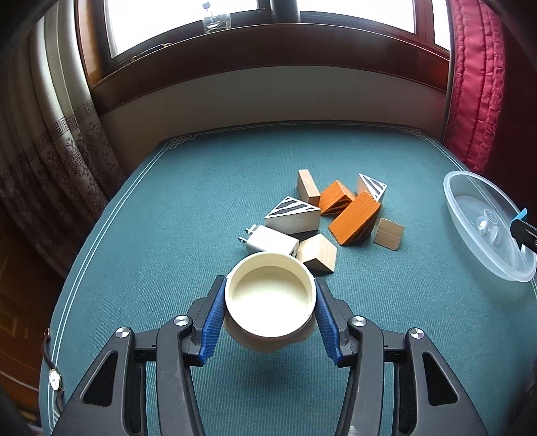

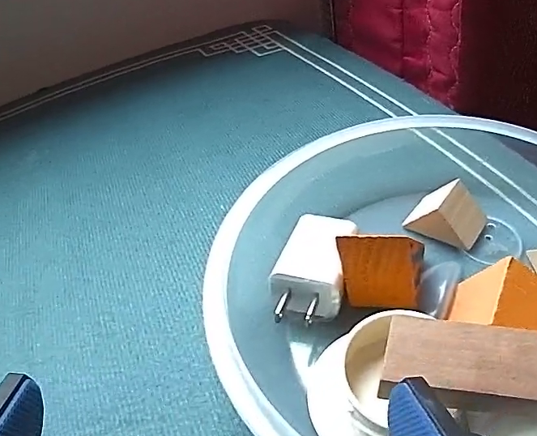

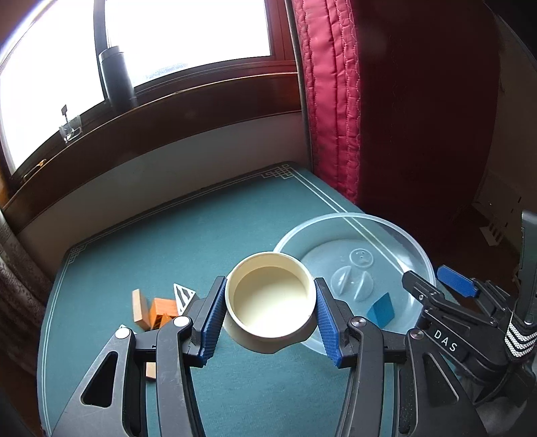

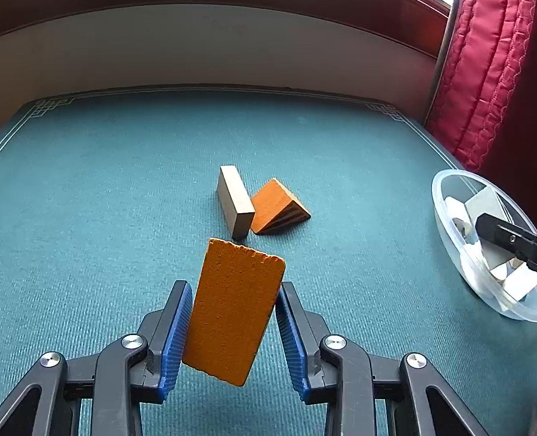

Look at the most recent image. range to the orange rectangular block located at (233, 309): 9.9 centimeters
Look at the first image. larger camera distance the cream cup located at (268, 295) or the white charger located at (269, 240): the white charger
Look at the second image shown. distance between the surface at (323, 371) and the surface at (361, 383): 2.1 centimeters
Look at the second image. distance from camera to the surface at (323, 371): 18.3 centimeters
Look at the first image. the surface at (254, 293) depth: 11.7 centimeters
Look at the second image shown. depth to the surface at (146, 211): 28.8 centimeters
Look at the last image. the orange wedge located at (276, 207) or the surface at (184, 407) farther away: the orange wedge located at (276, 207)
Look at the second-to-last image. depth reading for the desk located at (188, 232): 39.7 centimeters
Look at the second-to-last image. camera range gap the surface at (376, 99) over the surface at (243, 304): 14.5 centimeters
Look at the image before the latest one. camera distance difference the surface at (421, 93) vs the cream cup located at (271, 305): 14.2 centimeters
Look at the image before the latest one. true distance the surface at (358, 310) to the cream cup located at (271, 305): 17.1 centimeters
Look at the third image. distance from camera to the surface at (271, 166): 56.8 centimeters
